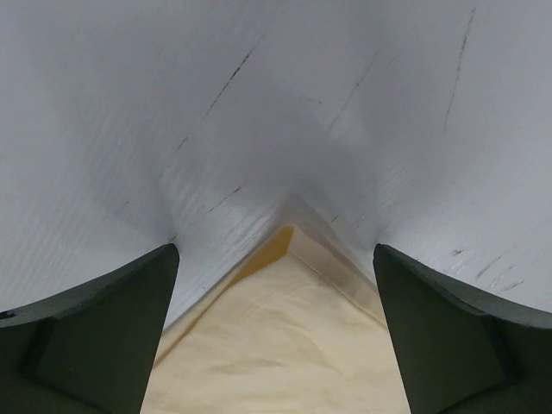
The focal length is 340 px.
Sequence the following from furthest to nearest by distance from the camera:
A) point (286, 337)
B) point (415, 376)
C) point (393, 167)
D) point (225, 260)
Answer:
point (286, 337) > point (225, 260) > point (393, 167) > point (415, 376)

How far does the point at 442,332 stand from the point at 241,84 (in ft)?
0.33

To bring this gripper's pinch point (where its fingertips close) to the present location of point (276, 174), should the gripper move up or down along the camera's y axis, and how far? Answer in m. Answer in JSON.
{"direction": "up", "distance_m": 0.032}

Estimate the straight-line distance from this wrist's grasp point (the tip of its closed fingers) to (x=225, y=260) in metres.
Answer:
0.03

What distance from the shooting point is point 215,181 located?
0.14 metres

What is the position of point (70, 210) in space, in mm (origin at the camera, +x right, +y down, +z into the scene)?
(-89, -1, 144)

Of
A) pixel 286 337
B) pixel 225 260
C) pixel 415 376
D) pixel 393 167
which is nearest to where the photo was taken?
pixel 415 376

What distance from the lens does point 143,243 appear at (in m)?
0.15

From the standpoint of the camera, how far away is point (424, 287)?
99 mm

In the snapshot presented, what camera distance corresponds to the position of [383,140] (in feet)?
0.43

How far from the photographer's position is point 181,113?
12.5 cm

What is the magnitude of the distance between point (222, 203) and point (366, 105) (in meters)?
0.07

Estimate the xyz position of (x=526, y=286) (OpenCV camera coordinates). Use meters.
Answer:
(0.125, 0.037, 0.169)

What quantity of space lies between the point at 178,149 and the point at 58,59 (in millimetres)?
50

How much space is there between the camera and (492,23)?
11.3 cm

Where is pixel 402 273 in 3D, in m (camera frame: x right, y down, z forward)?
(0.043, 0.021, 0.117)

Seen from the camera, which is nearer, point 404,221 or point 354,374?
point 404,221

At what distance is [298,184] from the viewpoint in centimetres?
13.9

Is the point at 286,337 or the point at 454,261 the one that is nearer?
the point at 454,261

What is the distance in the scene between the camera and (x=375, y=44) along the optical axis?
0.379 feet

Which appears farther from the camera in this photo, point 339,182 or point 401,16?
point 339,182

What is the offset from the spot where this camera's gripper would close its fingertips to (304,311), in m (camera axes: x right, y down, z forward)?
(0.015, 0.033, 0.023)

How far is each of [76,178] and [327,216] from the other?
0.345 ft

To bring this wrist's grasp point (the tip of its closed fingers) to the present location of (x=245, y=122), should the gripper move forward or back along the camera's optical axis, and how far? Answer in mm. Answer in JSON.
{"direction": "back", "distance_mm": 23}

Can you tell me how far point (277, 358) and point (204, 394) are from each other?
0.06 m

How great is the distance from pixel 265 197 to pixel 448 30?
8.8 centimetres

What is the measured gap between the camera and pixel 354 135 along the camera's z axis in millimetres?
130
